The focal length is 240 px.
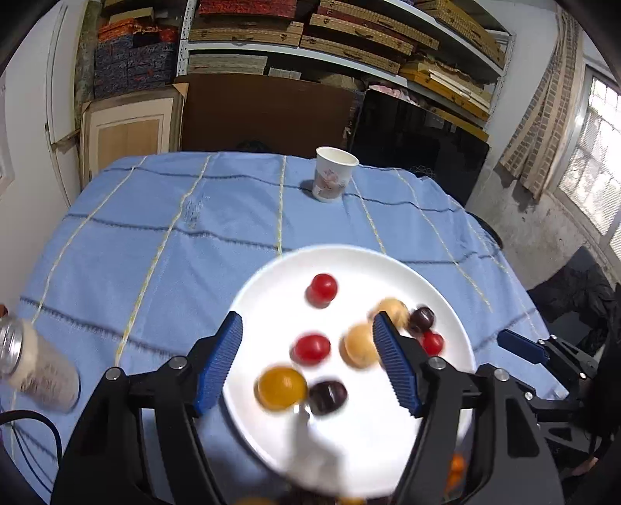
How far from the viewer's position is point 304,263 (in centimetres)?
25.6

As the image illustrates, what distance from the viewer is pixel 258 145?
109.9 centimetres

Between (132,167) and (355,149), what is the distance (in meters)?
1.043

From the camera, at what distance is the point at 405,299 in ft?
0.889

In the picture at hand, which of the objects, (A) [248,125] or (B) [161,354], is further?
(A) [248,125]

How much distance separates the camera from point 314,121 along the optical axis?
3.511 ft

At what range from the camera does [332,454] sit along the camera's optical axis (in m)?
0.143

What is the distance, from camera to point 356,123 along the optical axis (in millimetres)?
1039

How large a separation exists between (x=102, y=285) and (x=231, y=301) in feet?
0.535

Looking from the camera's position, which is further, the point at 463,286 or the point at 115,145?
the point at 115,145

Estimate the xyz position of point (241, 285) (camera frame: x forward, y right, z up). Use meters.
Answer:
(0.254, -0.072, -0.032)

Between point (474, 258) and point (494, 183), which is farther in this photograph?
point (494, 183)

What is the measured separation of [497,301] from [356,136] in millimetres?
1030

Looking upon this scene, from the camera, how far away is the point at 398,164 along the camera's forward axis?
1.199 meters

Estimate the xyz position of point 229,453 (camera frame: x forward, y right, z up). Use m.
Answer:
(0.135, -0.062, -0.158)

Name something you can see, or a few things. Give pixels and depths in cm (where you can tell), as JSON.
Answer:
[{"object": "white plate", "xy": [361, 439], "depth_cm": 15.6}, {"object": "metal lid", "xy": [9, 346]}, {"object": "paper cup", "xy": [333, 180], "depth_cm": 37.9}, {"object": "yellow tomato", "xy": [280, 387], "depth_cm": 15.0}]

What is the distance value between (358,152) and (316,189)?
0.890 metres

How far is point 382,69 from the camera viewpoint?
36.06 inches
